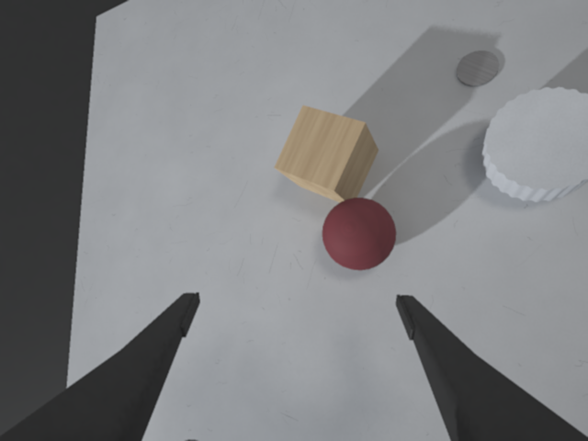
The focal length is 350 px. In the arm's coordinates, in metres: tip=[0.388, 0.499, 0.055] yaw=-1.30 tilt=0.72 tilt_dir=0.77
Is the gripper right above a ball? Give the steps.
Ball: pixel (358, 233)
Going straight down, the gripper lands at: (360, 296)
Offset right in the picture ≈ 0.009 m
Offset up in the picture ≈ 0.031 m
Picture right, in the arm's axes = (cos(yaw), sin(yaw)) = (cos(-1.30), sin(-1.30)) = (0.267, -0.964)
Picture up, in the arm's axes = (-sin(yaw), cos(yaw)) = (0.964, 0.267)
Move = offset right * picture right + offset up * picture up = 0.009 * (0.267, -0.964) + 0.031 * (0.964, 0.267) = (0.032, 0.000) m
New position = tip + move = (0.388, 0.499) + (0.032, 0.000) = (0.420, 0.499) m
Distance to move = sqrt(0.032^2 + 0.000^2) = 0.032 m
Lined up (within 0.02 m)? 0.032 >= 0.02, so no
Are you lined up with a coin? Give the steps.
Coin: pixel (477, 68)
Going straight down, the gripper lands at: (360, 296)
Offset right in the picture ≈ 0.071 m
Offset up in the picture ≈ 0.130 m
Picture right, in the arm's axes = (cos(yaw), sin(yaw)) = (cos(-1.30), sin(-1.30)) = (0.267, -0.964)
Picture up, in the arm's axes = (-sin(yaw), cos(yaw)) = (0.964, 0.267)
Move = offset right * picture right + offset up * picture up = 0.071 * (0.267, -0.964) + 0.130 * (0.964, 0.267) = (0.144, -0.034) m
New position = tip + move = (0.388, 0.499) + (0.144, -0.034) = (0.532, 0.465) m
Distance to move = sqrt(0.144^2 + (-0.034)^2) = 0.148 m
Lined up (within 0.02 m)? 0.148 >= 0.02, so no
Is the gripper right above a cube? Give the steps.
Cube: pixel (328, 153)
Going straight down, the gripper lands at: (360, 296)
Offset right in the picture ≈ -0.006 m
Offset up in the picture ≈ 0.074 m
Picture right, in the arm's axes = (cos(yaw), sin(yaw)) = (cos(-1.30), sin(-1.30)) = (0.267, -0.964)
Picture up, in the arm's axes = (-sin(yaw), cos(yaw)) = (0.964, 0.267)
Move = offset right * picture right + offset up * picture up = -0.006 * (0.267, -0.964) + 0.074 * (0.964, 0.267) = (0.070, 0.026) m
New position = tip + move = (0.388, 0.499) + (0.070, 0.026) = (0.458, 0.525) m
Distance to move = sqrt(0.070^2 + 0.026^2) = 0.075 m
Lined up (within 0.02 m)? 0.075 >= 0.02, so no
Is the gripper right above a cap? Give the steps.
Cap: pixel (538, 144)
Going straight down, the gripper lands at: (360, 296)
Offset right in the picture ≈ 0.090 m
Offset up in the picture ≈ 0.071 m
Picture right, in the arm's axes = (cos(yaw), sin(yaw)) = (cos(-1.30), sin(-1.30)) = (0.267, -0.964)
Picture up, in the arm's axes = (-sin(yaw), cos(yaw)) = (0.964, 0.267)
Move = offset right * picture right + offset up * picture up = 0.090 * (0.267, -0.964) + 0.071 * (0.964, 0.267) = (0.092, -0.068) m
New position = tip + move = (0.388, 0.499) + (0.092, -0.068) = (0.480, 0.431) m
Distance to move = sqrt(0.092^2 + (-0.068)^2) = 0.114 m
Lined up (within 0.02 m)? 0.114 >= 0.02, so no
